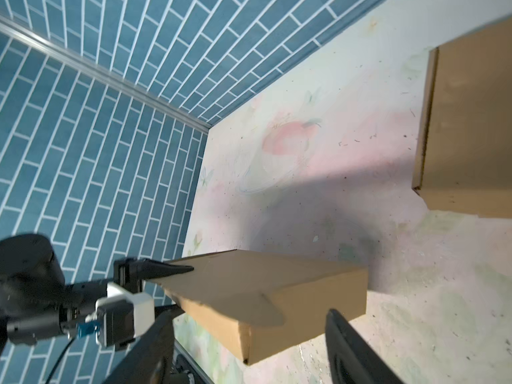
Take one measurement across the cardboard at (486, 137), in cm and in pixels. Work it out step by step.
Real size: about 17.8 cm
Edge pixels: (486, 27), (486, 216)
Size in pixels = 216 - 27 = 189 px
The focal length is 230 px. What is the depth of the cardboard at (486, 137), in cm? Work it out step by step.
Distance = focal length * real size / size in pixels = 230 * 17.8 / 189 = 21.7 cm
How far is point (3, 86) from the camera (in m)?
0.631
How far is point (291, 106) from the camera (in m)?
0.540
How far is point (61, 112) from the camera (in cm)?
70.1
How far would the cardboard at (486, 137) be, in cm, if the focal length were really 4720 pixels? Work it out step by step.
Distance = focal length * real size / size in pixels = 4720 * 17.8 / 189 = 444.5 cm
